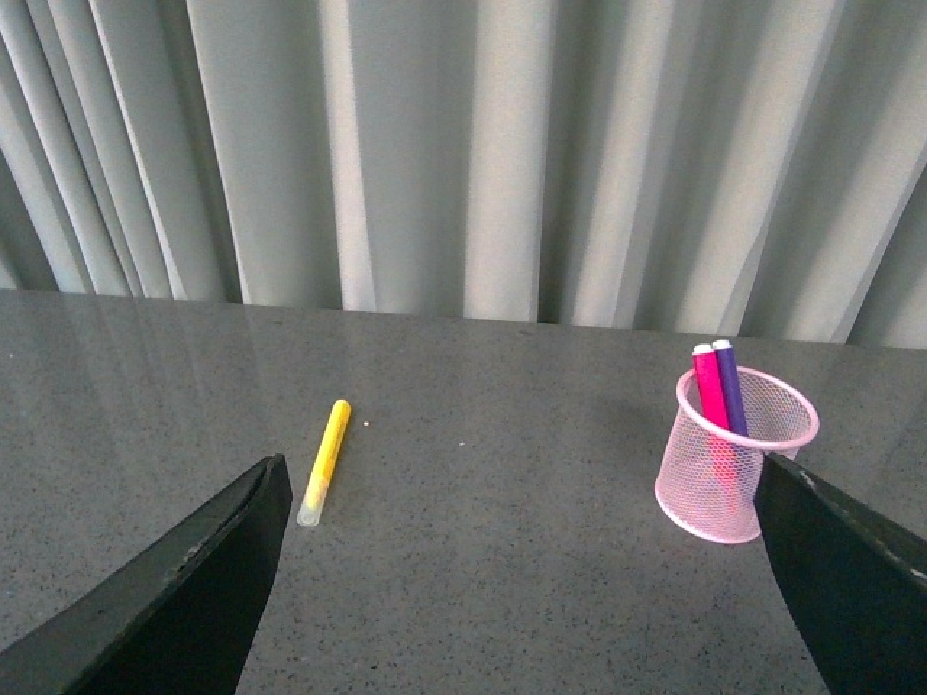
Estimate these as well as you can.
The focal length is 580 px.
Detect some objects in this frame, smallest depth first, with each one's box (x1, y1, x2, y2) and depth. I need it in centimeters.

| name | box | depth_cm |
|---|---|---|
| purple marker | [711, 340, 749, 437] | 36.8 |
| pink marker | [692, 343, 730, 430] | 37.5 |
| pink mesh cup | [655, 366, 820, 544] | 38.6 |
| yellow marker | [297, 400, 351, 527] | 40.8 |
| gray curtain | [0, 0, 927, 348] | 56.3 |

